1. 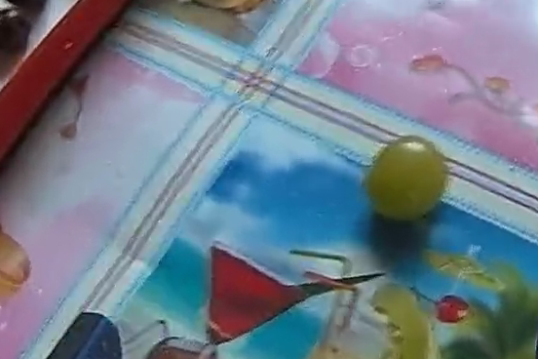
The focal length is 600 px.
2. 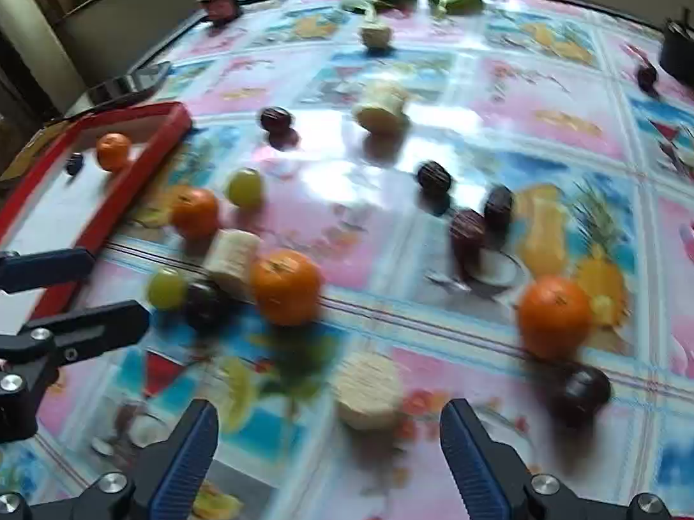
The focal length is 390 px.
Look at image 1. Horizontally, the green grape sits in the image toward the right.
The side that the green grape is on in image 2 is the left.
